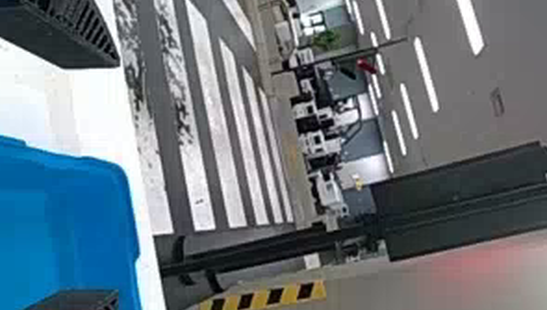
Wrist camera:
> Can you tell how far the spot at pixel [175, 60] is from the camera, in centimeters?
316 cm
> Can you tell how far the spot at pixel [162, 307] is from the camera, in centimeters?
66 cm
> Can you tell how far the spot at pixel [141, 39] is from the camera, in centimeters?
267 cm
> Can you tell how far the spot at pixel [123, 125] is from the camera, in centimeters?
69 cm
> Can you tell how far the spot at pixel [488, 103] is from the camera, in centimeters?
443 cm
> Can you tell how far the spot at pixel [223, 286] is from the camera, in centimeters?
294 cm
